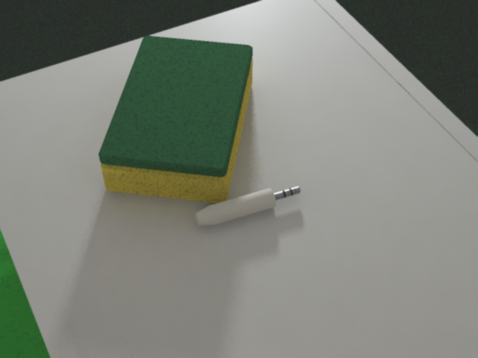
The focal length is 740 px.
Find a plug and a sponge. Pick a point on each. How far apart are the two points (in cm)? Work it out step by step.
Plug: at (242, 206), depth ~ 34.2 cm
Sponge: at (179, 120), depth ~ 35.4 cm
Difference in the image plane ~ 5.0 cm
Depth difference = 35.4 - 34.2 = 1.2 cm
Total distance = sqrt(difference in the image plane**2 + depth difference**2) = sqrt(5.0**2 + 1.2**2) = 5.1 cm
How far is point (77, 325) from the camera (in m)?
0.310
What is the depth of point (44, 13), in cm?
265.9
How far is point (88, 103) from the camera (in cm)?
40.1
